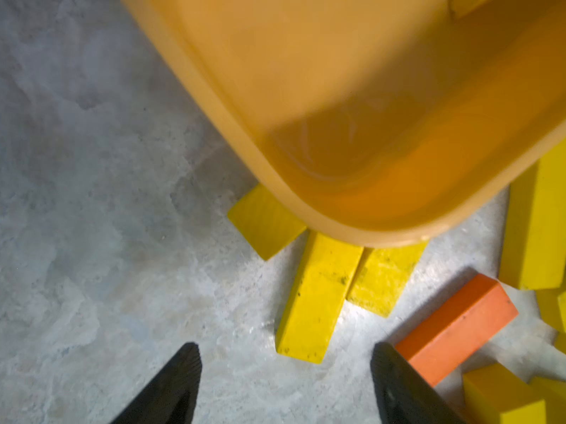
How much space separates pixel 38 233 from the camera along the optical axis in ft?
0.43

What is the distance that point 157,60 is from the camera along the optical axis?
121 millimetres

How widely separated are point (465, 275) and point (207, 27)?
0.20m

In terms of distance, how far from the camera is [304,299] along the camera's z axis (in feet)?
0.44

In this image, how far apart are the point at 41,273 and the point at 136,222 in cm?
6.0

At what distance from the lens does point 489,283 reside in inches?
5.76

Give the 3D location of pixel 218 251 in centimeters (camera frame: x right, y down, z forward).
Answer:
(-3.8, 2.2, 14.0)

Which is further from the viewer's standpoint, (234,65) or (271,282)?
(271,282)

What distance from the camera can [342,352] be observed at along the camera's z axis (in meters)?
0.16

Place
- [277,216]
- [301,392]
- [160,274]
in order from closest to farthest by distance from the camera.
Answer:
[277,216] < [160,274] < [301,392]

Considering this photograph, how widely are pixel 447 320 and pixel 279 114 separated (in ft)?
0.51

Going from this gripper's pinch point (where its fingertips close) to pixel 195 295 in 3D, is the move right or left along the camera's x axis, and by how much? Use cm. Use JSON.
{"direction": "left", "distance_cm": 5.4}

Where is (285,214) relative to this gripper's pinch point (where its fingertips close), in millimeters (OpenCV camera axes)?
(0, -50, 17)

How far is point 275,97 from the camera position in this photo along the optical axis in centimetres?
12.7

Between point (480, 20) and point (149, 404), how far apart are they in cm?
21.5

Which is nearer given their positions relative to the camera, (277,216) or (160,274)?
(277,216)

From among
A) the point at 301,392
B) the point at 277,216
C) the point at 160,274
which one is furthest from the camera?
the point at 301,392

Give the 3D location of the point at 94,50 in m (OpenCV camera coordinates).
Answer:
(-0.092, -0.075, 0.119)

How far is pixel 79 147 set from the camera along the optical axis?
4.92 inches

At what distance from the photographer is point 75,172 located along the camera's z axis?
0.416 ft

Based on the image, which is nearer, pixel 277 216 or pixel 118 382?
pixel 277 216

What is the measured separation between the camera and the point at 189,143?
5.07 inches

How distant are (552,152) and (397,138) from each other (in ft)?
0.29

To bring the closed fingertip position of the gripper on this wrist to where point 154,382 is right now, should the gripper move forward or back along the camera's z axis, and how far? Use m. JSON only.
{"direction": "back", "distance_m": 0.023}

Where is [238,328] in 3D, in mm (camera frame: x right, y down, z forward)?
(-28, 68, 148)

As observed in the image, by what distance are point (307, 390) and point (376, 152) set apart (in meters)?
0.15

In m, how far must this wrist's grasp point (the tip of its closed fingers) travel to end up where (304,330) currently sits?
0.05
